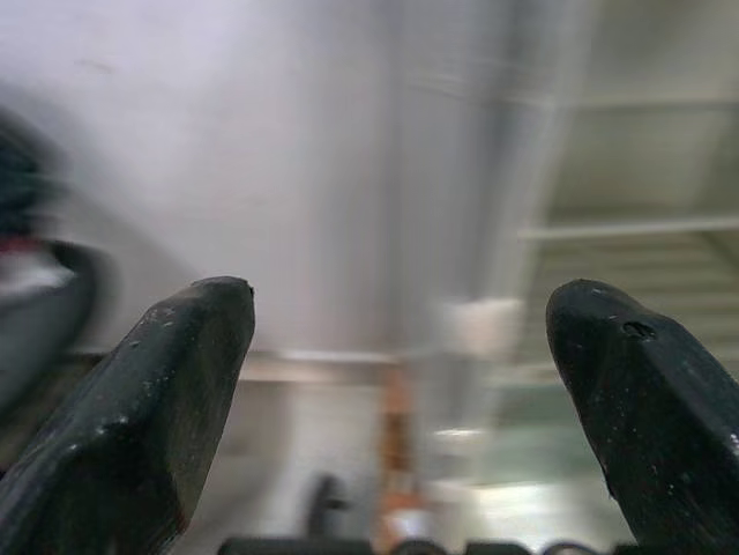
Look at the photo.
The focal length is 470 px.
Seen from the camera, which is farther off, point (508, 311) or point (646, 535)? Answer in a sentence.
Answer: In terms of distance to the camera, between point (508, 311) and point (646, 535) the larger belongs to point (508, 311).
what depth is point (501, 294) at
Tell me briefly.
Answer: Along the camera's viewing axis, point (501, 294) is 26.7 cm out.
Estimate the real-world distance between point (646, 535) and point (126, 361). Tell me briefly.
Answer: Between point (646, 535) and point (126, 361), the distance is 7.9 cm.
